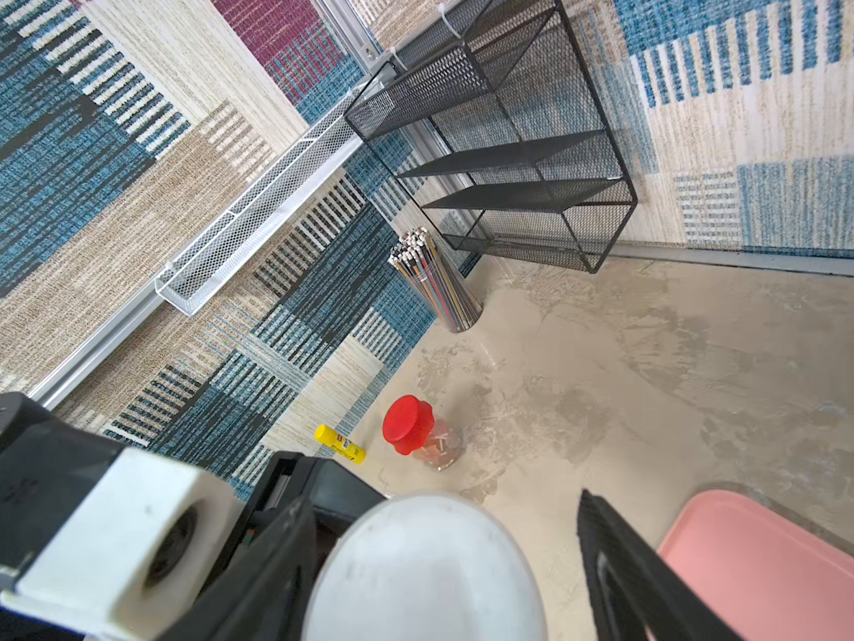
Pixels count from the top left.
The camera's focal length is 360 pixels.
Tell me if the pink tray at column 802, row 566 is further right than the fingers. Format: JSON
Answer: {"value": true}
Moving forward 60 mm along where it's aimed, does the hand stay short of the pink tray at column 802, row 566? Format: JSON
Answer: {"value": true}
